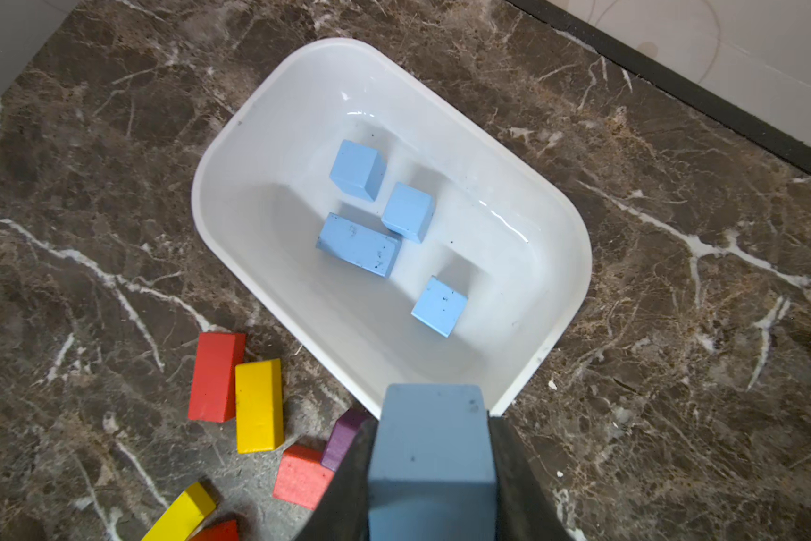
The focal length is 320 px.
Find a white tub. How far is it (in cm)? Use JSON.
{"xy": [211, 171], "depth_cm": 21.8}
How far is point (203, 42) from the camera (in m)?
0.305
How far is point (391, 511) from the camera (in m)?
0.074
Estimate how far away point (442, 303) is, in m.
0.220
